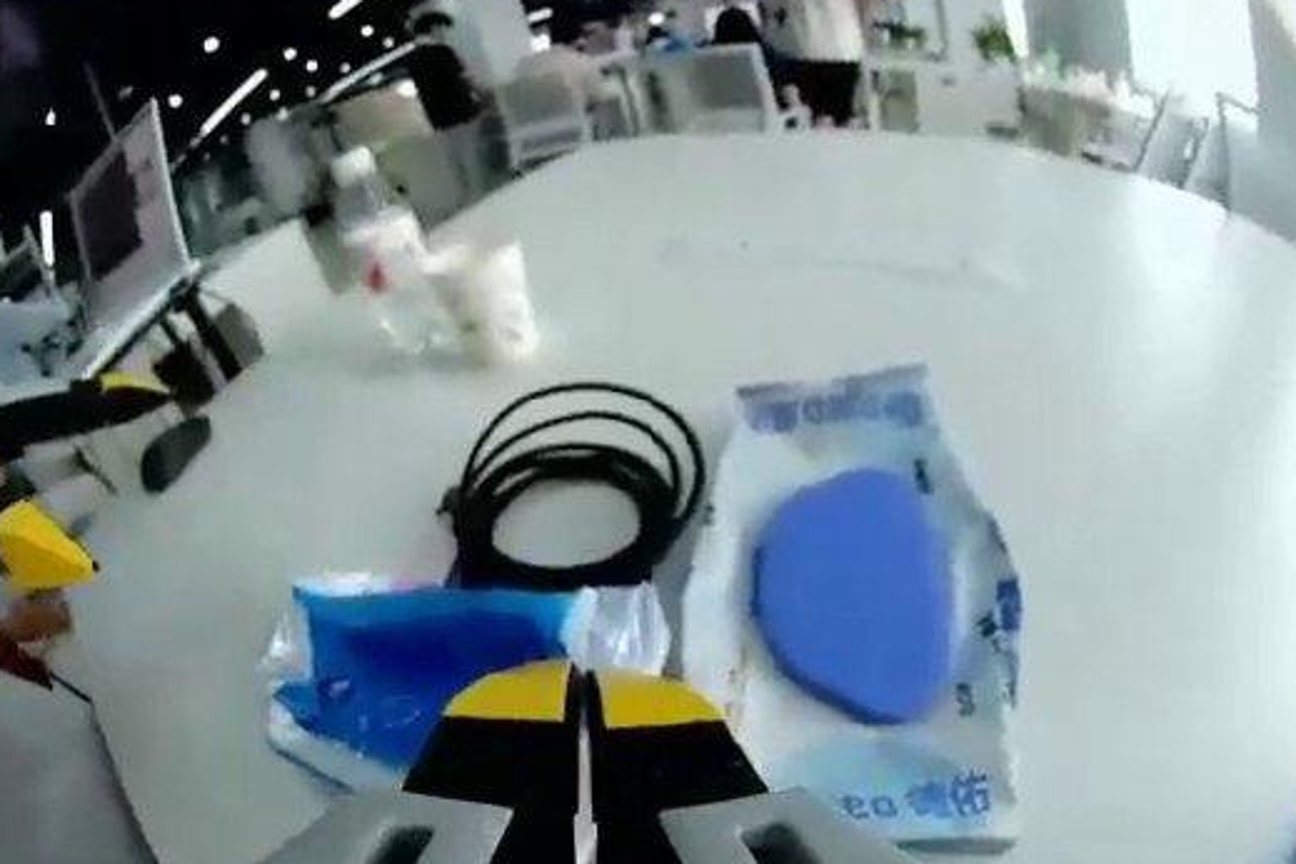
### I'm curious, is the paper cup wider than 10 centimetres? Reply YES or NO.
NO

### what move in the camera's directions, left/right, up/down and forward/back, gets the bottle at (380, 230) to where the paper cup at (480, 280) is?
right by 8 centimetres, then down by 5 centimetres, then back by 3 centimetres

